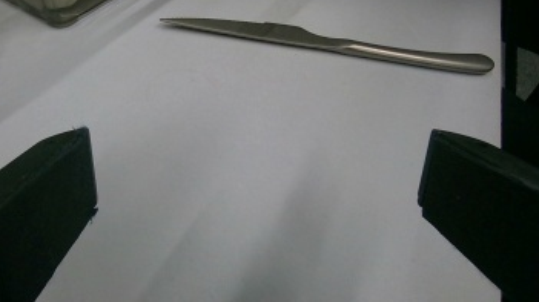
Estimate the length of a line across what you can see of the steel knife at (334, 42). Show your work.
Real size ≈ 22.7 cm
Edges: (168, 17), (493, 67)
Size in pixels = sqrt((493 - 168)^2 + (67 - 17)^2) = 329 px
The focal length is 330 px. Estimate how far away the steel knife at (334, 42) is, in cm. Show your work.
Depth = focal length * real size / size in pixels = 330 * 22.7 / 329 = 22.8 cm
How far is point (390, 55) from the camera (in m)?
0.227
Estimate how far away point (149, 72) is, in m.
0.197
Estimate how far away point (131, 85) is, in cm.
18.9
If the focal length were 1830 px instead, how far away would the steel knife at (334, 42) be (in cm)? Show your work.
Depth = focal length * real size / size in pixels = 1830 * 22.7 / 329 = 126.3 cm
